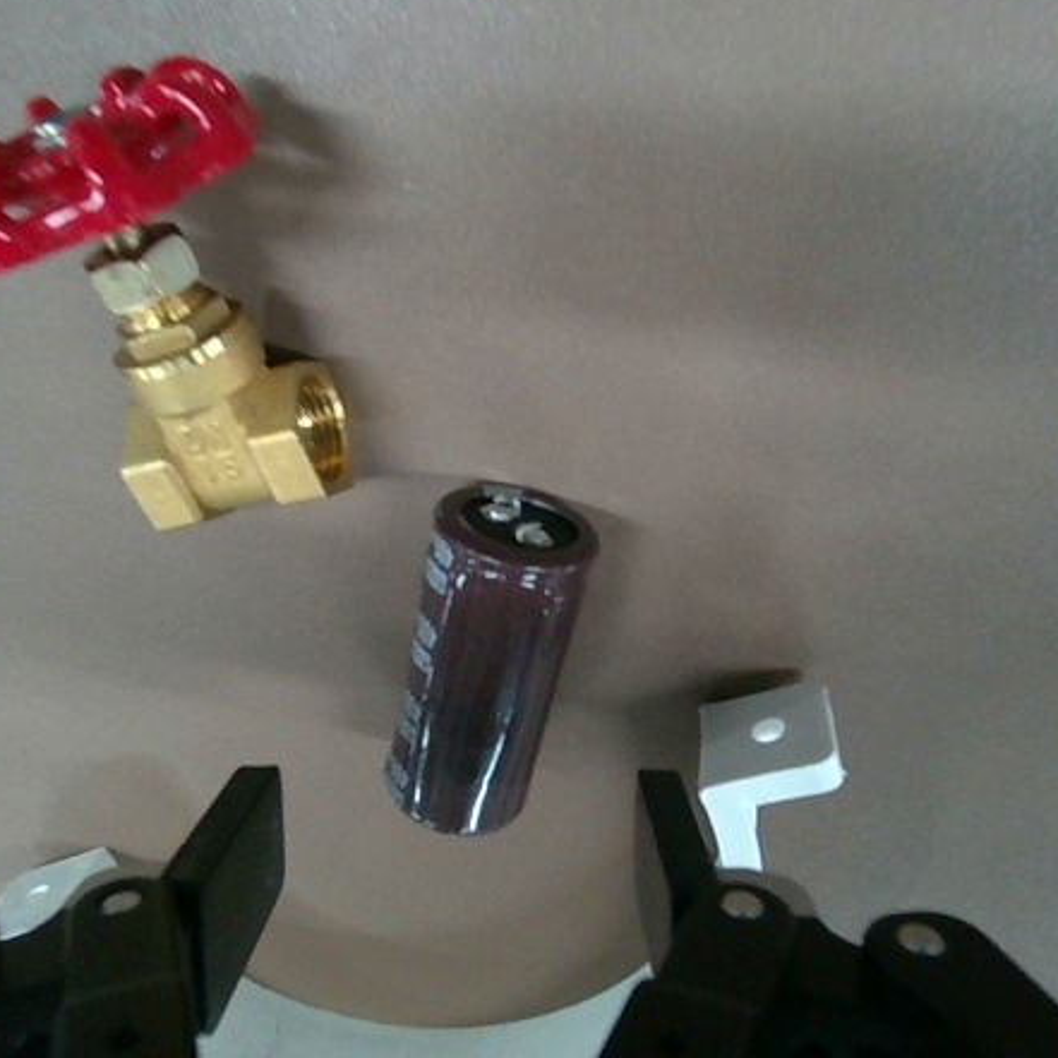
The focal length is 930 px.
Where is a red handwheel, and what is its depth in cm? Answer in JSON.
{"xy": [159, 142], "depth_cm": 12.6}
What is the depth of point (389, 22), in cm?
14.8
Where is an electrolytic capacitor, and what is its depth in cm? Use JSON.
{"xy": [490, 653], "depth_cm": 16.0}
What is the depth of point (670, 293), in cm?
16.0
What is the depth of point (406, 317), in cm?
16.7
